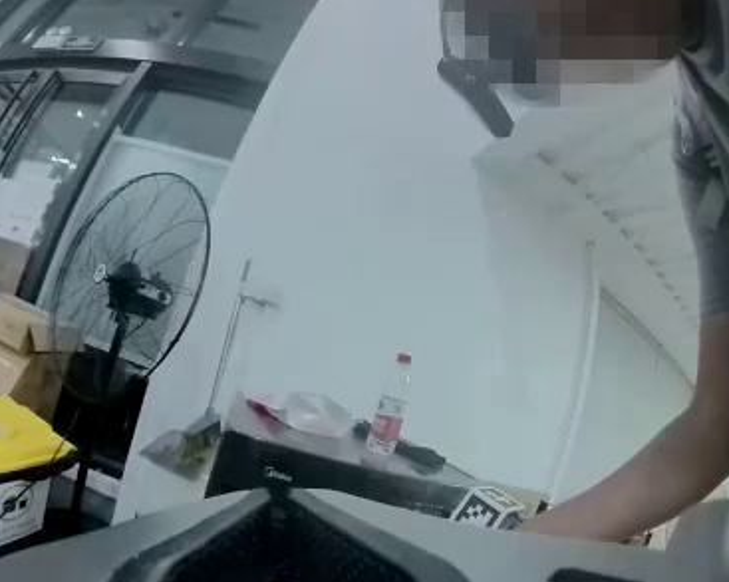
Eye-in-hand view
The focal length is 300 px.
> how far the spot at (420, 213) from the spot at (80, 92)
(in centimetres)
About 232.5cm
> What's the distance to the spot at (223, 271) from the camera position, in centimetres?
About 112.9cm
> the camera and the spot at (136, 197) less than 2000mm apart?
Yep
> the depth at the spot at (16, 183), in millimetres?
About 1053mm
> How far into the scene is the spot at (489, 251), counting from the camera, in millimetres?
About 1653mm
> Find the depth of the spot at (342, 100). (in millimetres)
About 1524mm
